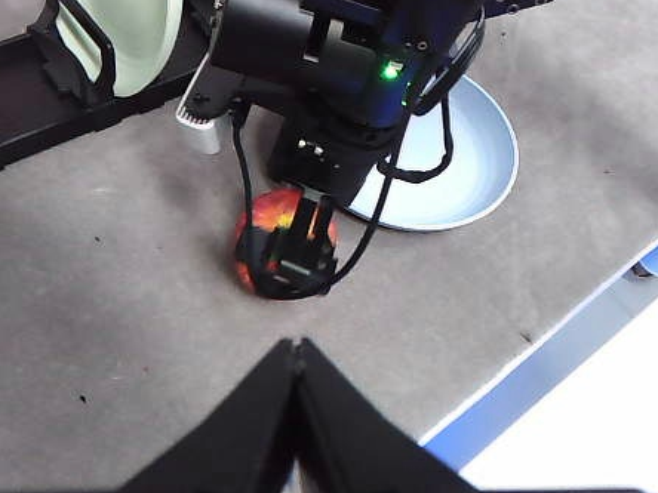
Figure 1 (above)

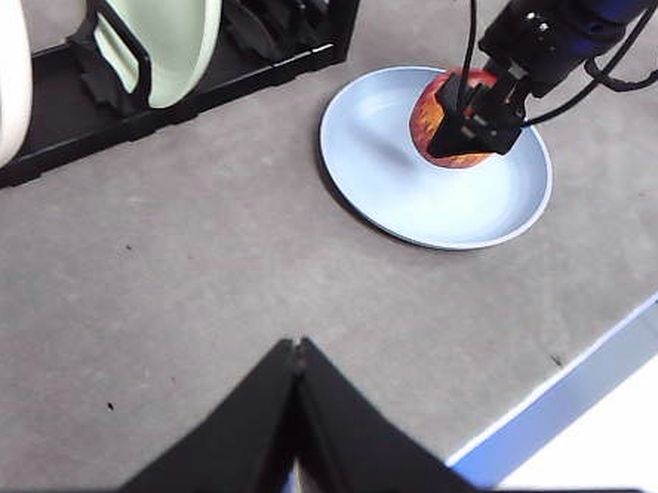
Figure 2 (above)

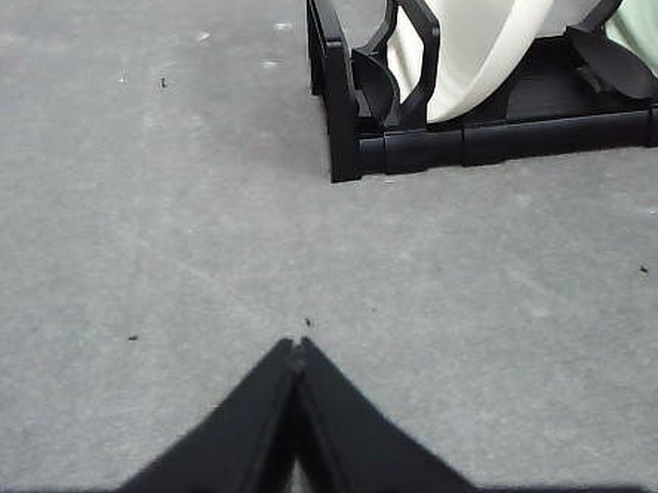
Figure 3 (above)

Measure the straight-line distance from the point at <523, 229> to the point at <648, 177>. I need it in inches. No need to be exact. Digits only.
3

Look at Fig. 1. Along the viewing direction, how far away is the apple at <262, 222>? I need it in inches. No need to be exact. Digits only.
18

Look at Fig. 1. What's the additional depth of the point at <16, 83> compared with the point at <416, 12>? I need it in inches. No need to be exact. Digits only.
9

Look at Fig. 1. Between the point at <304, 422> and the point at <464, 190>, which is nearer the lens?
point at <304, 422>

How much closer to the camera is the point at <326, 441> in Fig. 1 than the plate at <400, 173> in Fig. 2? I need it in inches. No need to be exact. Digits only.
19

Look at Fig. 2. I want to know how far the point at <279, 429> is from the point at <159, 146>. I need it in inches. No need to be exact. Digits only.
19

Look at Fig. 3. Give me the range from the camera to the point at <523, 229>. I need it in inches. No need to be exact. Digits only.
13

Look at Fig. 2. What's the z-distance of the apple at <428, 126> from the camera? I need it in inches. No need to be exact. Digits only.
20

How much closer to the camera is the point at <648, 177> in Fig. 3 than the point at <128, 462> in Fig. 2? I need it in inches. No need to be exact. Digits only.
3

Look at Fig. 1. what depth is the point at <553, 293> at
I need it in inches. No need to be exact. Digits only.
21

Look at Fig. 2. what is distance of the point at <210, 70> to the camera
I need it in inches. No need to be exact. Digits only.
23

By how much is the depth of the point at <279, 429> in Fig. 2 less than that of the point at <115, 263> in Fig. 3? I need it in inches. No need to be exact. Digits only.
8

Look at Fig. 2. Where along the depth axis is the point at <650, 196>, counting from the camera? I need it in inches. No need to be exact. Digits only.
24

